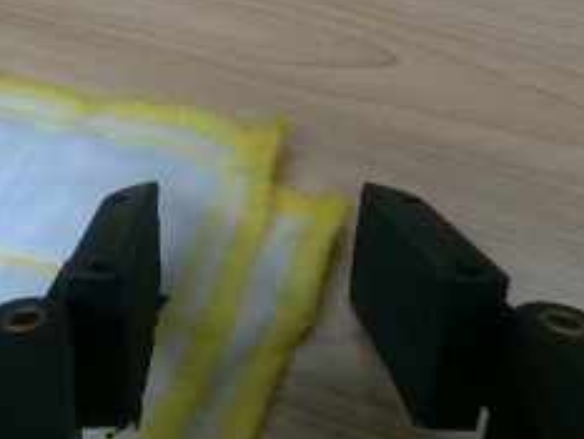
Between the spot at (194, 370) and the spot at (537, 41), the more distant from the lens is the spot at (537, 41).
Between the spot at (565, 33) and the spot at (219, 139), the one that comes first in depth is the spot at (219, 139).
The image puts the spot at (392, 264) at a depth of 0.083 metres.
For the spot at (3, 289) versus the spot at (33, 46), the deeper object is the spot at (33, 46).
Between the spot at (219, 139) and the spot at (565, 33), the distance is 0.090 metres.
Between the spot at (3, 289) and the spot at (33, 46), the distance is 0.085 metres.
